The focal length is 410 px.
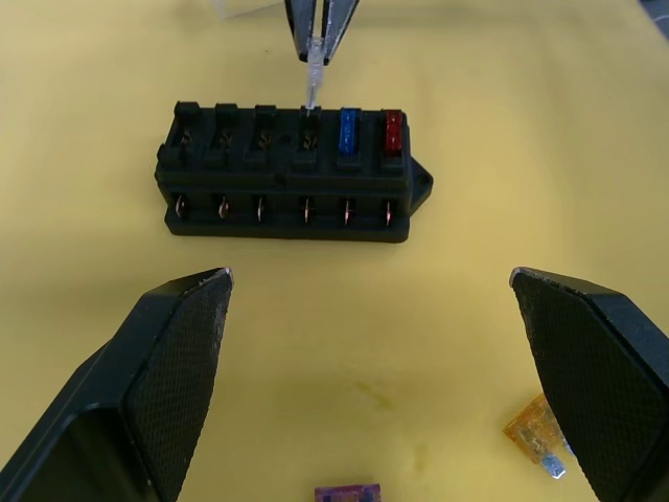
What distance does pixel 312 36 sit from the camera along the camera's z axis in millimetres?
125

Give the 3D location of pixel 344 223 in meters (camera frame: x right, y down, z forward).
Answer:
(0.003, -0.010, 0.151)

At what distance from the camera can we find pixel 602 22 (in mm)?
228

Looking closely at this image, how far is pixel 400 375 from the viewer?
0.430ft

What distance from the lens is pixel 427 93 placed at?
7.84 inches

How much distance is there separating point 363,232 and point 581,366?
0.294ft

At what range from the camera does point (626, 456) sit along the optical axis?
63mm

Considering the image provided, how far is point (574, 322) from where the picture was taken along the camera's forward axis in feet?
0.245

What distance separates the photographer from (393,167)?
0.139 metres

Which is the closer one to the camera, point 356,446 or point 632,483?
point 632,483

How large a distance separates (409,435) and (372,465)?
1.4 cm

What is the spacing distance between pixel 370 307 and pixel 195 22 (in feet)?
0.658

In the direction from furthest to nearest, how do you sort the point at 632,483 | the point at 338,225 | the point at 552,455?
the point at 338,225 > the point at 552,455 > the point at 632,483

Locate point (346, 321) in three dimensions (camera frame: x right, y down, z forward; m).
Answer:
(0.004, 0.025, 0.141)

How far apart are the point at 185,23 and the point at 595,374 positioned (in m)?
0.261

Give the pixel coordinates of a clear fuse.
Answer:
[315, 65]

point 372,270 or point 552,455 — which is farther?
point 372,270

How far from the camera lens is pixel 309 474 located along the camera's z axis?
0.383 feet
